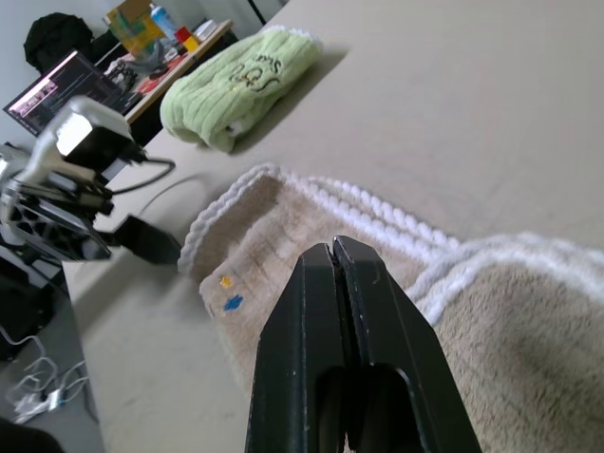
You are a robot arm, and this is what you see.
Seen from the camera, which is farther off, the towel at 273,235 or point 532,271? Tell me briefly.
The towel at 273,235 is deeper.
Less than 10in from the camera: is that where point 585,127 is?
Yes.
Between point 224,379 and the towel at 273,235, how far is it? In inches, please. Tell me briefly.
About 3.4in apart.
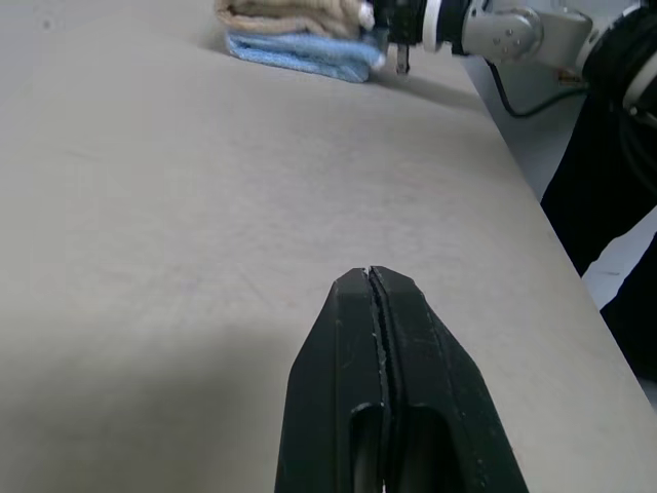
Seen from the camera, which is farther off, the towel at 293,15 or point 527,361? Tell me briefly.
The towel at 293,15 is deeper.
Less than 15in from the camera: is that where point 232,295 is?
Yes.
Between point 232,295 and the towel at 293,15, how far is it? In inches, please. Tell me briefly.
About 12.8in apart.
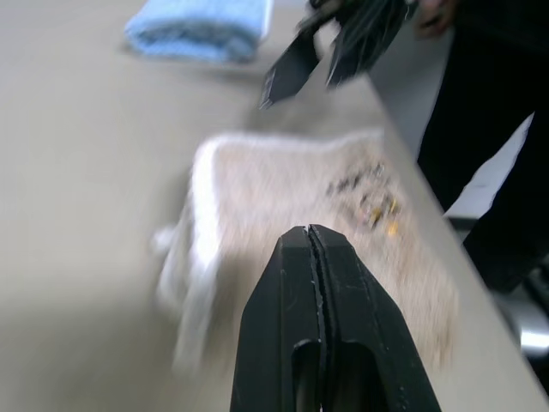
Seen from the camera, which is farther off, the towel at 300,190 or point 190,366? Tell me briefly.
The towel at 300,190 is deeper.
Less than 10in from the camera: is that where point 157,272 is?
Yes.
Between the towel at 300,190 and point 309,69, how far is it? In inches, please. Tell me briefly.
About 4.3in apart.
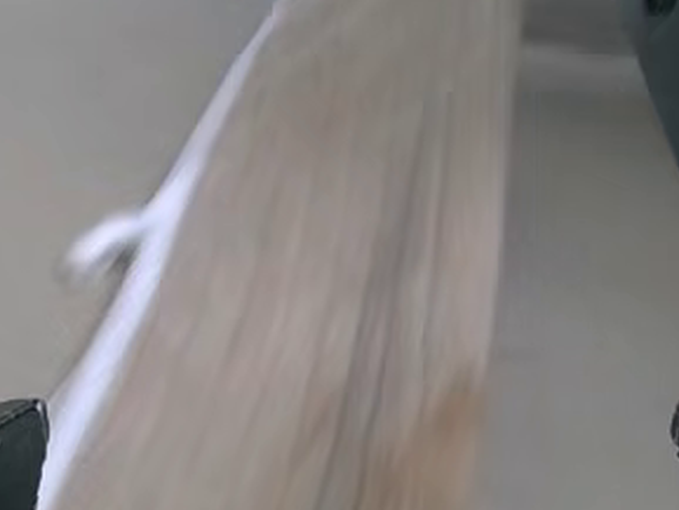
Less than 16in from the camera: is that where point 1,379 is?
Yes.
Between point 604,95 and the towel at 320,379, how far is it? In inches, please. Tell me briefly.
About 9.1in apart.
